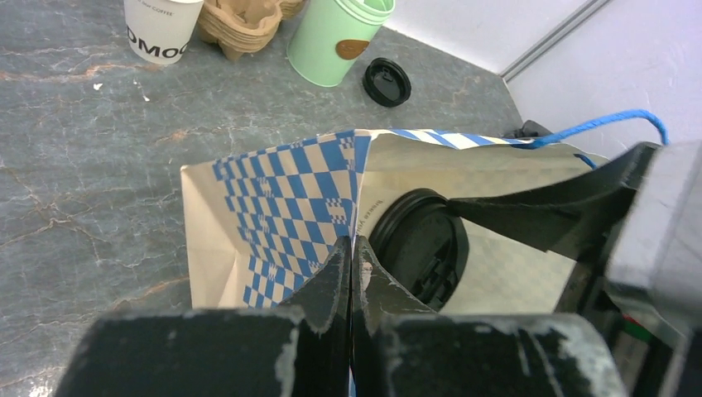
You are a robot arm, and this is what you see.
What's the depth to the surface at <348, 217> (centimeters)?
14.8 cm
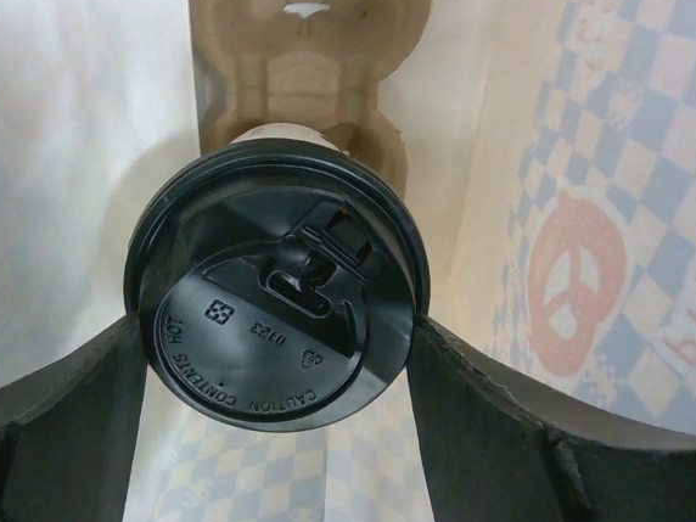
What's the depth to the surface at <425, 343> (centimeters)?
13.0 cm
